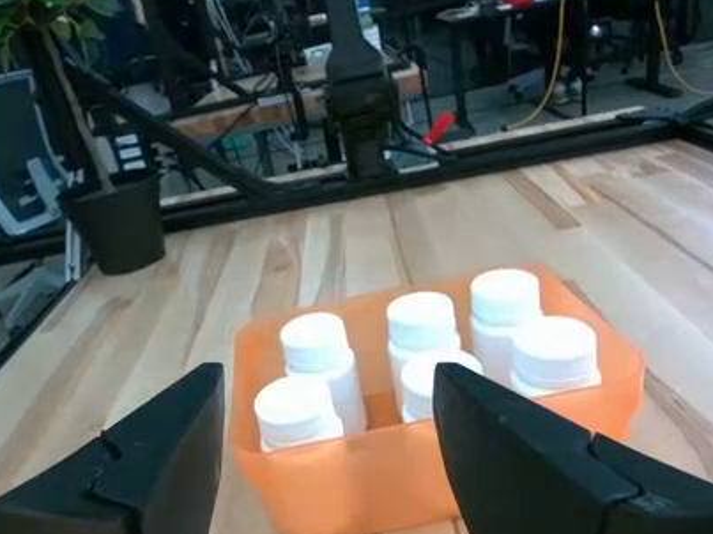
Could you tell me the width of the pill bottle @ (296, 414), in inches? around 1.4 in
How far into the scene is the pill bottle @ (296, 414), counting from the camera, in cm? around 25.5 cm
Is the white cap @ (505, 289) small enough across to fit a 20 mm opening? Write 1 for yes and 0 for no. 0
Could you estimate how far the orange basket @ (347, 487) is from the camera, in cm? around 25.4 cm
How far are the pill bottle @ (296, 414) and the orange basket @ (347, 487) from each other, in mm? around 39 mm
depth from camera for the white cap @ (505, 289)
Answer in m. around 0.275 m
